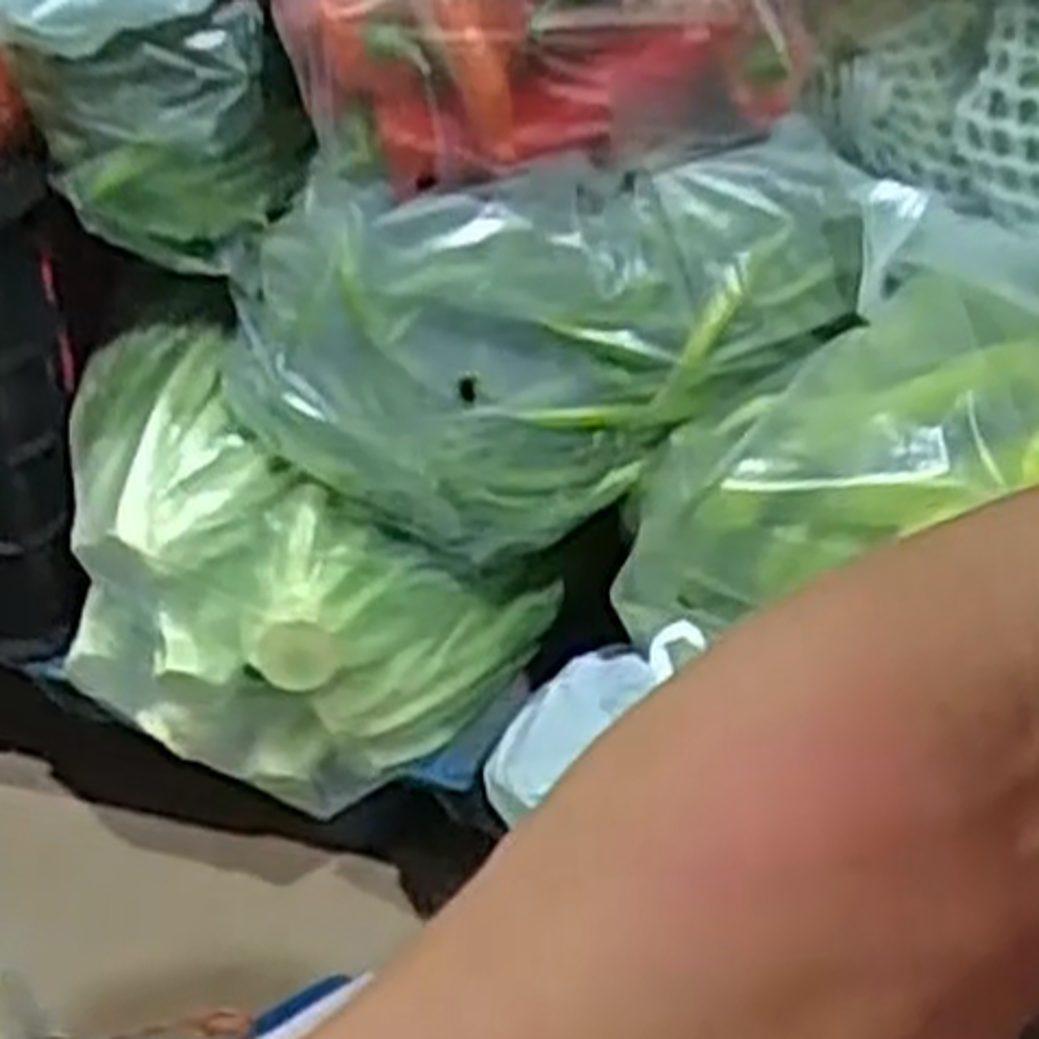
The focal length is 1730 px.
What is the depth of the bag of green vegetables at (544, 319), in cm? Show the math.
Endpoints: (230, 355), (854, 315)
Real size: about 28.4 cm
Apparent size = sqrt((854 - 230)^2 + (355 - 315)^2) = 625 px
Depth = focal length * real size / apparent size = 1730 * 28.4 / 625 = 78.6 cm
